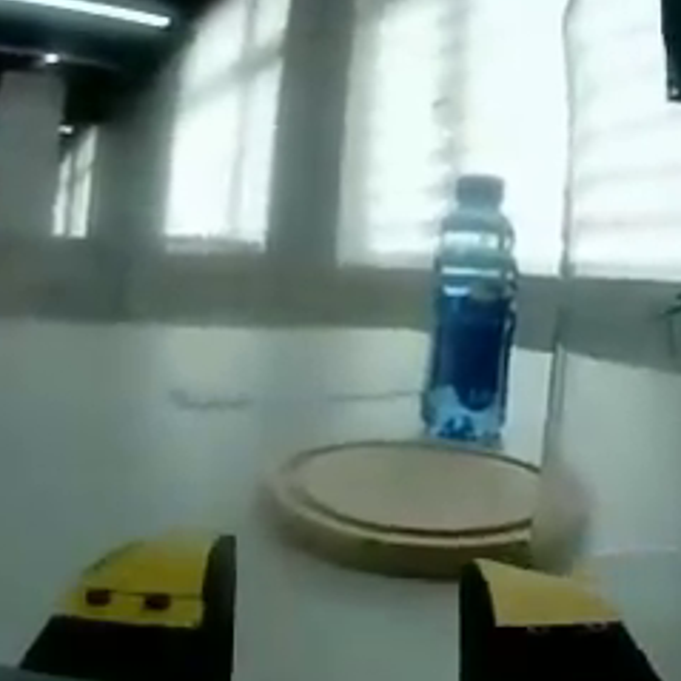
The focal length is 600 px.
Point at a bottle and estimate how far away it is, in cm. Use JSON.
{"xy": [474, 263], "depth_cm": 46.7}
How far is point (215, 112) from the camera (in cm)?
388.6
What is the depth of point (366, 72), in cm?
258.6
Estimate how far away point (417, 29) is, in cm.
232.9
